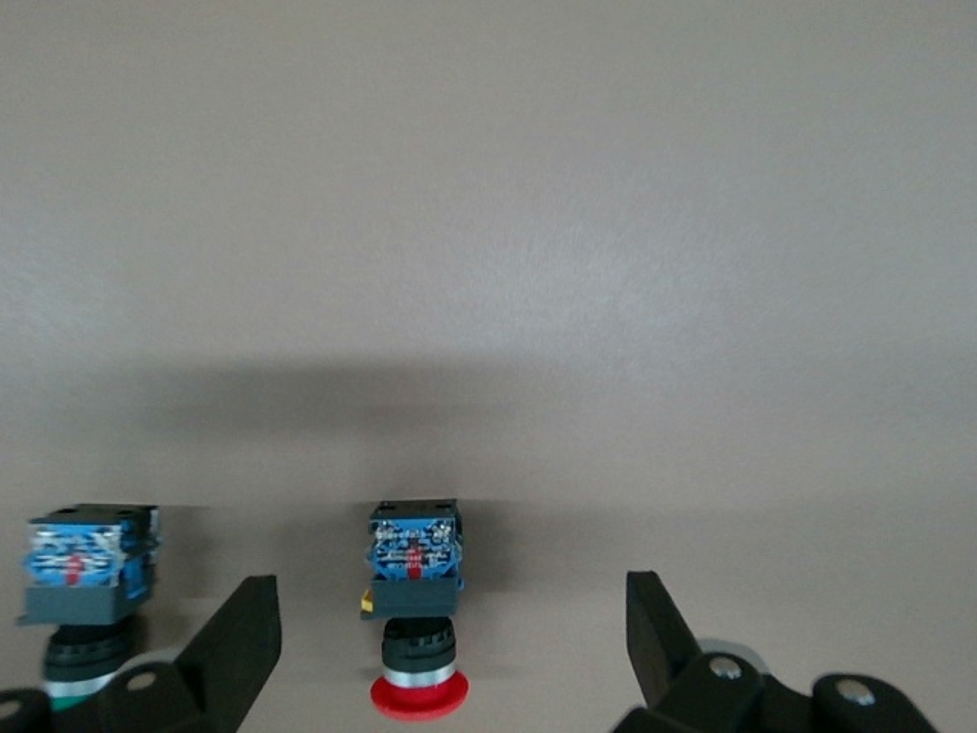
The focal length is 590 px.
Prompt: Picture this frame reflected across its horizontal center line. On which side of the green-capped button at (86, 588), right or left, does the red button at (417, 611) land?
Response: Right.

Prompt: Once the photo is flipped top to bottom, which side of the frame holds the green-capped button at (86, 588), left or right?
Response: Left.

